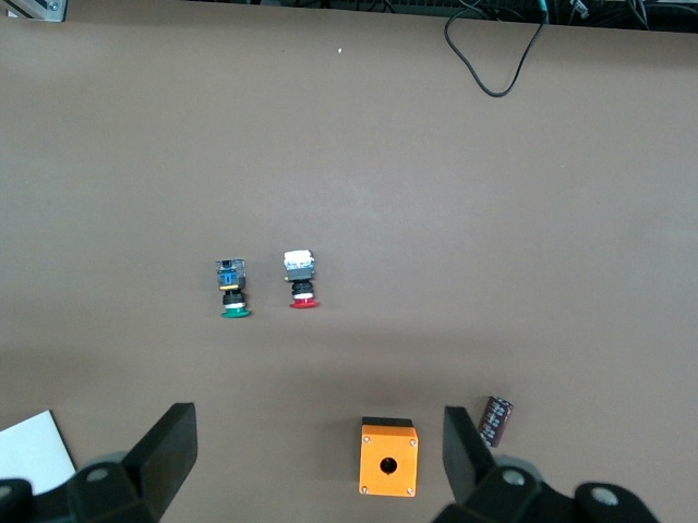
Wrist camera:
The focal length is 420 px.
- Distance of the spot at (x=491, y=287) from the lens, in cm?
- Roughly 59.5 centimeters from the viewpoint.
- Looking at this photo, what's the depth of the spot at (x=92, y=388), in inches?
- It's about 24.0 inches away.
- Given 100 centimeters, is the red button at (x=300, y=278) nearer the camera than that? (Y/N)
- Y
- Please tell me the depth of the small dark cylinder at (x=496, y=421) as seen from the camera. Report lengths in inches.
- Depth: 22.5 inches.
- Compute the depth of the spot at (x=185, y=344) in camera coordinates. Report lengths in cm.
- Estimated at 60.6 centimeters.
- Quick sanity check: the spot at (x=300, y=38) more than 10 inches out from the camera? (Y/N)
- Y
